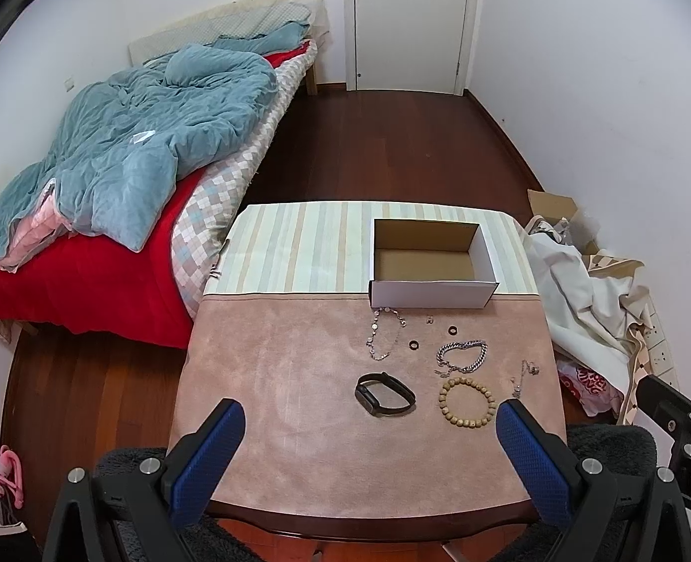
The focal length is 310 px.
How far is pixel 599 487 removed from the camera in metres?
0.043

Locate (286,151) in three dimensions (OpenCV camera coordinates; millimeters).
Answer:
(-331, -715, 1564)

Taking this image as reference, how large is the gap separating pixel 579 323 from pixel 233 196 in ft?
3.245

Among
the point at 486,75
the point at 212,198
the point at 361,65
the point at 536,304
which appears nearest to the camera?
the point at 536,304

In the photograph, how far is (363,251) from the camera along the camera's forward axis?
0.527 metres

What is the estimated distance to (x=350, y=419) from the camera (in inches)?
14.34

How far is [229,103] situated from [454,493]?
3.497ft

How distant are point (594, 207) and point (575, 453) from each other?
3.148 feet

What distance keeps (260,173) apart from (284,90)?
0.462 m

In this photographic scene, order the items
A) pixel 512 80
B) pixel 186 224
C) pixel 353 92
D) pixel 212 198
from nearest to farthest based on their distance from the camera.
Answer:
pixel 186 224
pixel 212 198
pixel 512 80
pixel 353 92

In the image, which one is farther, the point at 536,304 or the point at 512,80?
the point at 512,80

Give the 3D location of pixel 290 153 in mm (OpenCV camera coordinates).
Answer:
(-308, -699, 1551)

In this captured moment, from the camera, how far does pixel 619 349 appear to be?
0.600 m

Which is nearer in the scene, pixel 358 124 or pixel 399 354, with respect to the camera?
pixel 399 354

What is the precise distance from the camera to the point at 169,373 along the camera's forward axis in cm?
88.3

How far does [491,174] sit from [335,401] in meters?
1.477

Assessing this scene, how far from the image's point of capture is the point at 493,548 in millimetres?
509

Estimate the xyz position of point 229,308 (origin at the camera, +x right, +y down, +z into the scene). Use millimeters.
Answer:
(-190, 42, 473)

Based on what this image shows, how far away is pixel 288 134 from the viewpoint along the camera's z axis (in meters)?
1.694

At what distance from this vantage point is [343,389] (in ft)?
1.277

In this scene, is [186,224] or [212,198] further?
[212,198]

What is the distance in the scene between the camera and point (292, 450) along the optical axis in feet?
1.125

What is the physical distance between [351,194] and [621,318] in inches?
44.91
